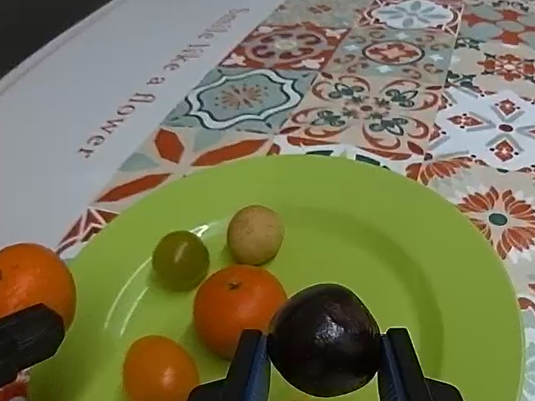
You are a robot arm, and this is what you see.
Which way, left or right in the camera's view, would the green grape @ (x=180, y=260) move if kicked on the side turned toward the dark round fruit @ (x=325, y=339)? left
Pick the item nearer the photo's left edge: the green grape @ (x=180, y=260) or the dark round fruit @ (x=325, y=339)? the green grape
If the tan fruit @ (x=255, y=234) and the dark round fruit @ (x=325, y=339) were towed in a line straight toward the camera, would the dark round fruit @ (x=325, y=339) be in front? yes
